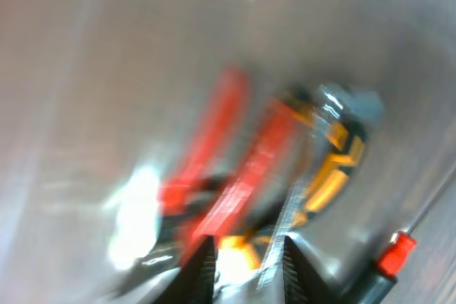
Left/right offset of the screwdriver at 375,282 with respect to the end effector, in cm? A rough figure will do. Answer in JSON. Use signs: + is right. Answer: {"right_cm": 7}
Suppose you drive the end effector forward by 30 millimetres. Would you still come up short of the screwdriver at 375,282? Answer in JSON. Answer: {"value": true}
